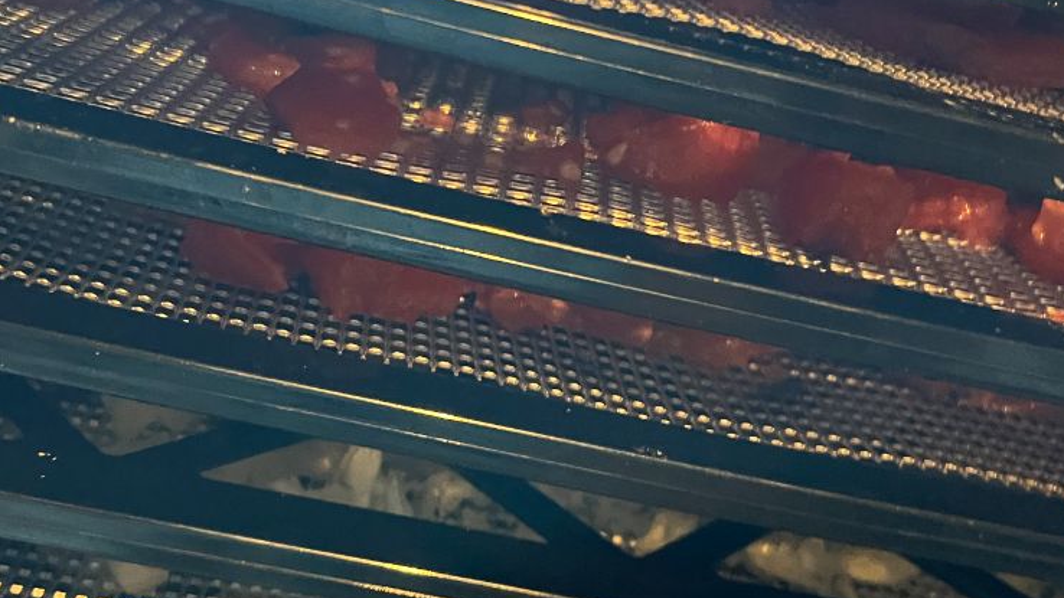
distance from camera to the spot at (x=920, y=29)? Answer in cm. about 28.6 centimeters
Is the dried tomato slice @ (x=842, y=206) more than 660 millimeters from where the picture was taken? nope
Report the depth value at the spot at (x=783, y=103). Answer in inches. about 10.3 inches
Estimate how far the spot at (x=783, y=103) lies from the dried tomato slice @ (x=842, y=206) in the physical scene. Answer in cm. about 3.7 centimeters
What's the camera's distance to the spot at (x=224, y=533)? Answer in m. about 0.308 meters
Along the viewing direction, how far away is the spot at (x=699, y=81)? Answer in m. about 0.262 meters
